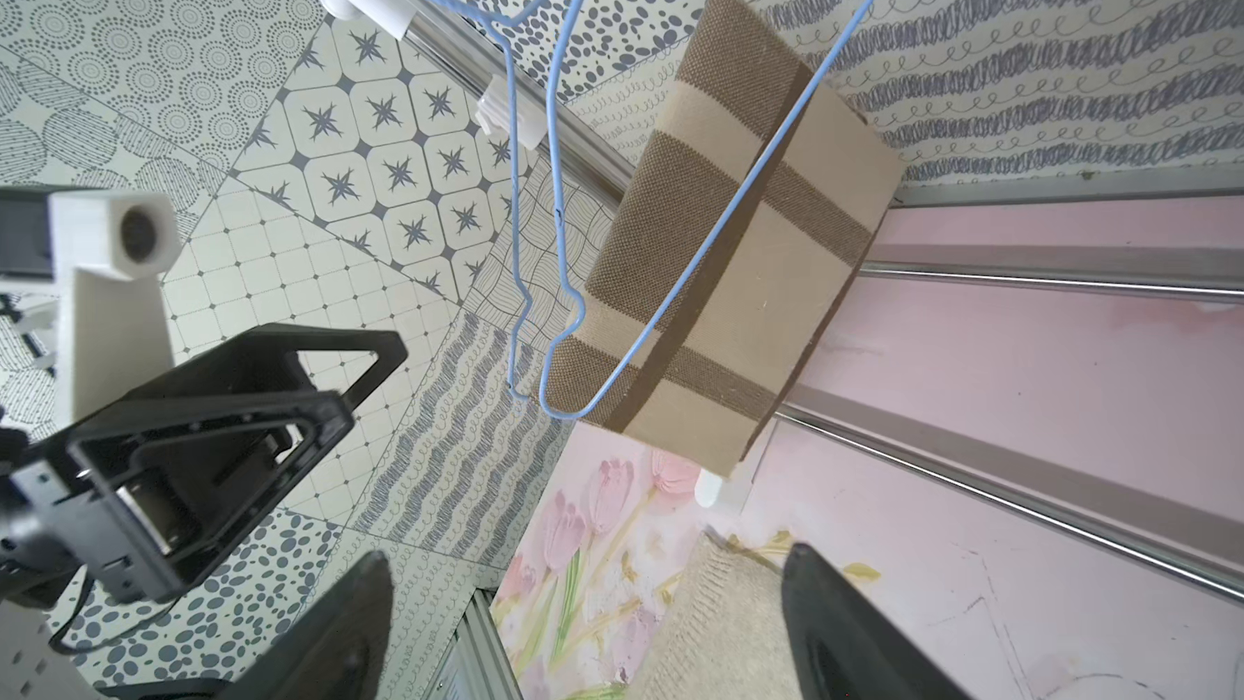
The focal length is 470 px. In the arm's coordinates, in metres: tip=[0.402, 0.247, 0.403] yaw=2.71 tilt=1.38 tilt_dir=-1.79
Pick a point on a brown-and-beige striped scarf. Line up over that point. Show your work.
Brown-and-beige striped scarf: at (730, 246)
Going straight down, the gripper lands: below the image
Error right in the image ≈ -0.006 m
Error up in the image ≈ 0.254 m
Image right, in the arm's axes = (cos(yaw), sin(yaw)) = (cos(2.71), sin(2.71)) = (-0.908, 0.418)
Image up, in the arm's axes = (-sin(yaw), cos(yaw)) = (-0.418, -0.908)
Move = error right × image right + error up × image up = -0.006 × (-0.908, 0.418) + 0.254 × (-0.418, -0.908) = (-0.101, -0.233) m
Goal = tip + move = (0.402, 0.247) + (-0.101, -0.233) = (0.301, 0.014) m
Distance to move = √((-0.101)² + (-0.233)²) = 0.254 m
Lined up to begin with (within 0.02 m)? 0.254 ≥ 0.02, so no
